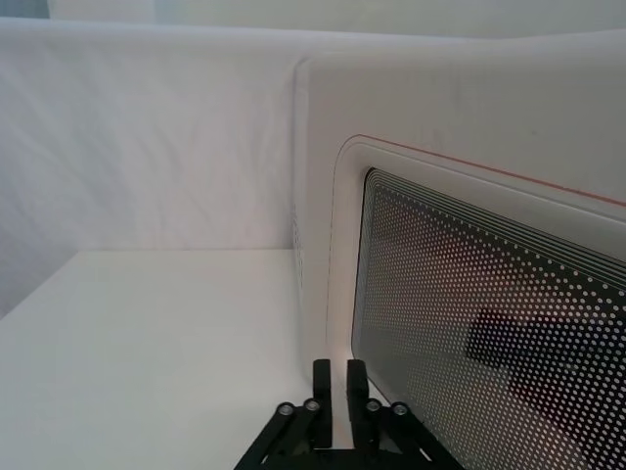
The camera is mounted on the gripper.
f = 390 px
the depth at the door at (323, 246)? [inches] Digits only.
Answer: 9.9
the depth at pixel (601, 156)? [inches] Digits only.
Answer: 3.8
the depth at pixel (270, 63)? [inches] Digits only.
Answer: 18.7
the depth at pixel (119, 448)? [inches] Digits only.
Answer: 10.9
the depth at pixel (384, 329)? [inches] Digits only.
Answer: 8.4
the depth at pixel (382, 59)? [inches] Digits only.
Answer: 6.7
